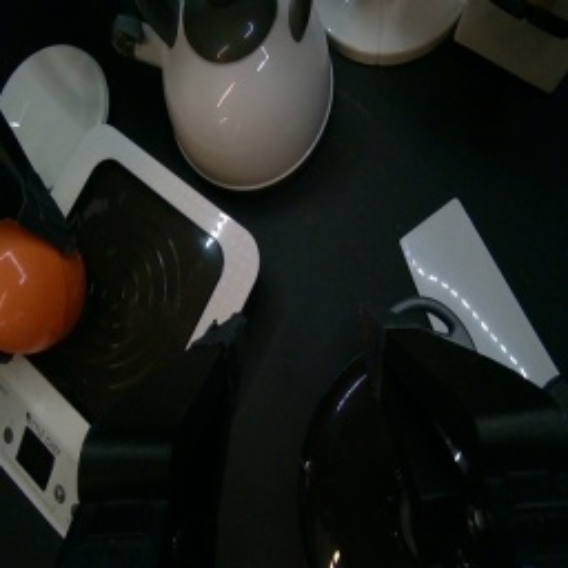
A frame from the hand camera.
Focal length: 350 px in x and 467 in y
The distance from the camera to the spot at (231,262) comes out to 0.213 metres.
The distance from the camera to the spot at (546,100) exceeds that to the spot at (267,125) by 0.040 metres.
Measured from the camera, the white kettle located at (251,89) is 0.212 metres away.
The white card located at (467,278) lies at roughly 0.243 metres from the camera.
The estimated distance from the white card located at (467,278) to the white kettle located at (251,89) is 0.174 metres.
